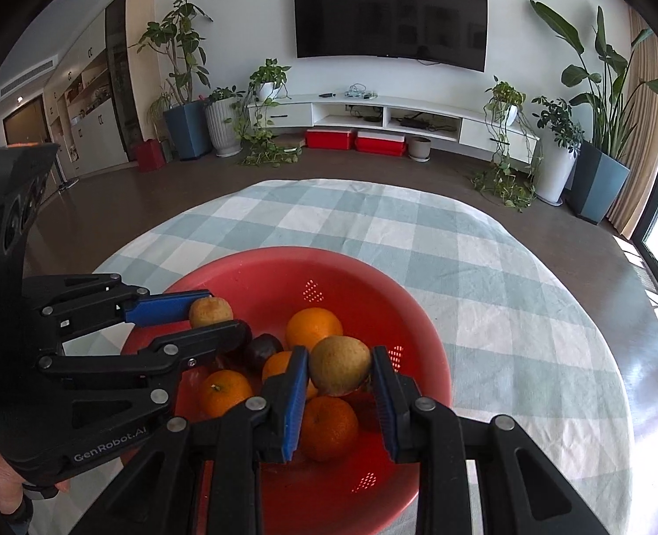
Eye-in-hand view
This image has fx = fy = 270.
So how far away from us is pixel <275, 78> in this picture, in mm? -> Approximately 1615 mm.
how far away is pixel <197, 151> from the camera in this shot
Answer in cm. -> Approximately 207.0 cm.
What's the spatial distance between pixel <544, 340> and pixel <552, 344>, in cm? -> Approximately 1.0 cm.
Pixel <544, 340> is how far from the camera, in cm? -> Approximately 18.3 cm.
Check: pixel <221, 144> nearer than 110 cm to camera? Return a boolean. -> False
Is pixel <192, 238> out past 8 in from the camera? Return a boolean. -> True
